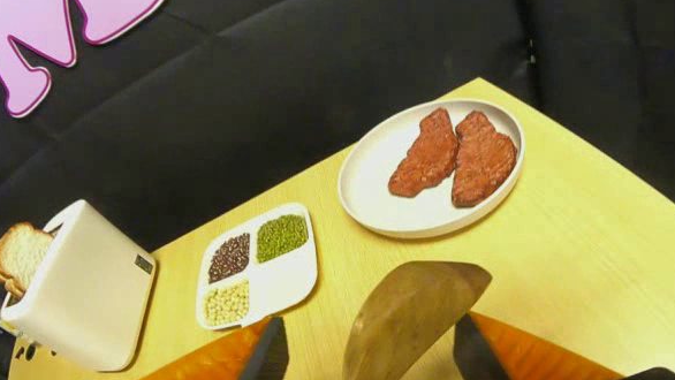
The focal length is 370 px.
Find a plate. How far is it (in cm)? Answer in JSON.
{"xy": [424, 215], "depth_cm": 32.2}
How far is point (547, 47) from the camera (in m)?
0.67
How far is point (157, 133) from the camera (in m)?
0.52
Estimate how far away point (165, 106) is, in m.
0.51
